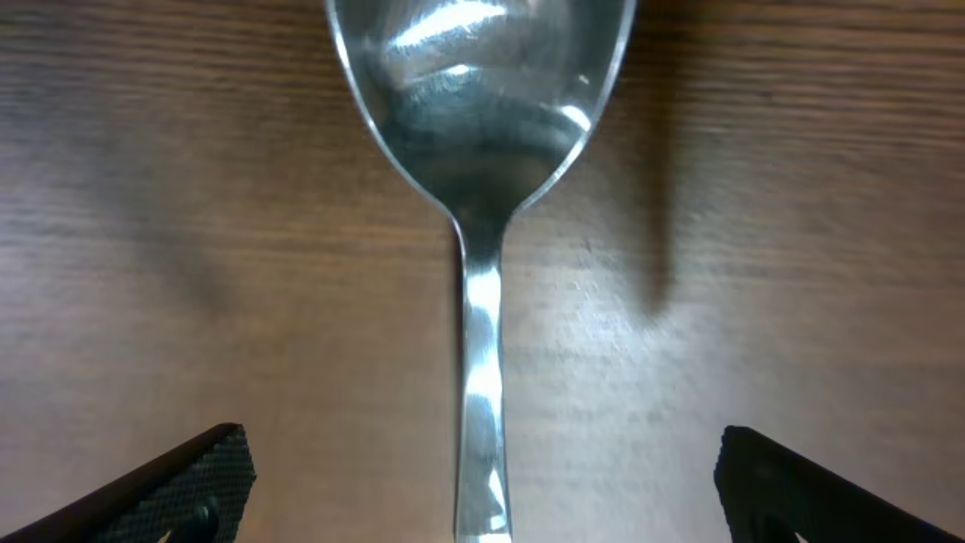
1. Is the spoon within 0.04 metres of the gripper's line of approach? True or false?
false
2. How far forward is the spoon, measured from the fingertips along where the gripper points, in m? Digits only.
0.013
